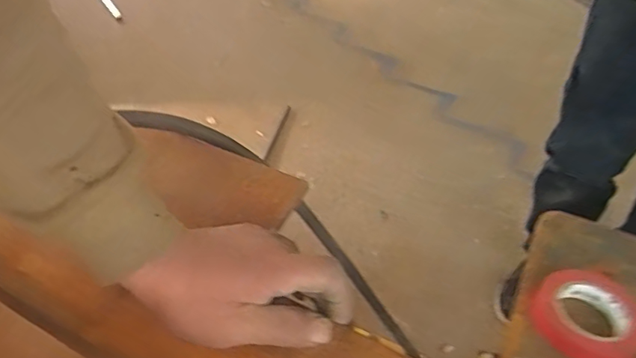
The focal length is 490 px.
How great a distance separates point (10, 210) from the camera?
0.296 m

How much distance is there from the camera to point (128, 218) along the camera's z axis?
0.290 m

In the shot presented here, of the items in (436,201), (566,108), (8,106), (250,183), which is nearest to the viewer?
(8,106)

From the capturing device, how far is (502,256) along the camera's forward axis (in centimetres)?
140.8

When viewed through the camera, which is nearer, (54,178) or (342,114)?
(54,178)

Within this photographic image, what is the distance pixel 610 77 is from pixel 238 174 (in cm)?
83.3

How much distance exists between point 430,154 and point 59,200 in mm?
1549

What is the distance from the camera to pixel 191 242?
323mm

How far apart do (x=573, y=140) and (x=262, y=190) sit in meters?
0.823

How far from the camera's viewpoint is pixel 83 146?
0.925 feet

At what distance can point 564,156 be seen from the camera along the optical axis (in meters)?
1.082

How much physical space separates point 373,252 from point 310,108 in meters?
0.692

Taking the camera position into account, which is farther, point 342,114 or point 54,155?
point 342,114

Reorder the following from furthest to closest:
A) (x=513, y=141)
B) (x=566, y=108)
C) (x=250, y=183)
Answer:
(x=513, y=141) > (x=566, y=108) > (x=250, y=183)

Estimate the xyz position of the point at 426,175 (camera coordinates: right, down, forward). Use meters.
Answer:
(0.350, -0.010, 1.656)

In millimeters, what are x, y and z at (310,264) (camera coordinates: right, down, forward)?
(-5, 55, 316)

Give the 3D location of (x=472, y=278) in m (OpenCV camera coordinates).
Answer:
(0.419, 0.272, 1.386)

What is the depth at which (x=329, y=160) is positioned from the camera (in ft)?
5.640

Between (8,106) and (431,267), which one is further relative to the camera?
(431,267)

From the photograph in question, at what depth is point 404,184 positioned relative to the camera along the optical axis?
161.9 centimetres

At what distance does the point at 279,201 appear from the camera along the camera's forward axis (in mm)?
421

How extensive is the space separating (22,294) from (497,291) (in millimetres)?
1232

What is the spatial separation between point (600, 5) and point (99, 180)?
3.264 ft
